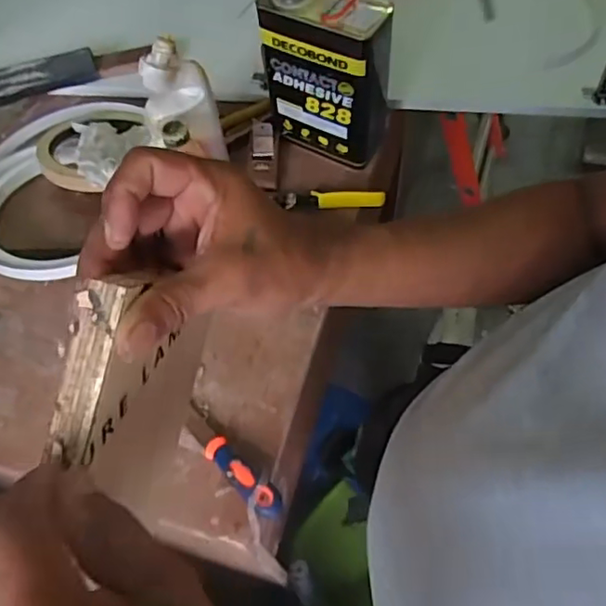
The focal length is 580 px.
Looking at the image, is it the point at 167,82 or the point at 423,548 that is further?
the point at 167,82

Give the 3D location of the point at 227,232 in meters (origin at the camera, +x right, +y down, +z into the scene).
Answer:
(-0.037, -0.037, 0.292)

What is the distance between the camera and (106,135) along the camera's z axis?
84.0 centimetres

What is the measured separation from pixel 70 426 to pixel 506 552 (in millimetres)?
200

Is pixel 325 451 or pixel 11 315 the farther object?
pixel 325 451

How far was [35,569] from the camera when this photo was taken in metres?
0.222

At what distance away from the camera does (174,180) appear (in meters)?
0.285

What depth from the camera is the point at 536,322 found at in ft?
1.111

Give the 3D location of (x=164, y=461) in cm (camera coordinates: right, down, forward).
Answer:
(-14.9, 16.6, 69.2)

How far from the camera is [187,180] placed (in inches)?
11.31

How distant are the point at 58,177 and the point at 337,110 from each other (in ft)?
1.301

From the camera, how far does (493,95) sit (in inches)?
34.84

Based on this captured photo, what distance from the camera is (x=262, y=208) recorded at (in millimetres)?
305

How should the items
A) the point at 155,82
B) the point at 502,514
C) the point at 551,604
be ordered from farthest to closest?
1. the point at 155,82
2. the point at 502,514
3. the point at 551,604

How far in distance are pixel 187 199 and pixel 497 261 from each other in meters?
0.204

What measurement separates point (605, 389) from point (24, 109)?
100.3cm

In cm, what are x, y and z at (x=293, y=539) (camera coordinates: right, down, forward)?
(-1.3, 46.9, 130.4)

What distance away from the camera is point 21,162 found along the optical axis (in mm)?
860

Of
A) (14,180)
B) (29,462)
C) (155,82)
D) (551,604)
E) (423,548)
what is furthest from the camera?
(14,180)

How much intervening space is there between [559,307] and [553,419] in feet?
0.255

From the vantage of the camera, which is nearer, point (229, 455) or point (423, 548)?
point (423, 548)

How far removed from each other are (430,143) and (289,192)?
0.792 meters

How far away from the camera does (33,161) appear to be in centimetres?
85.7
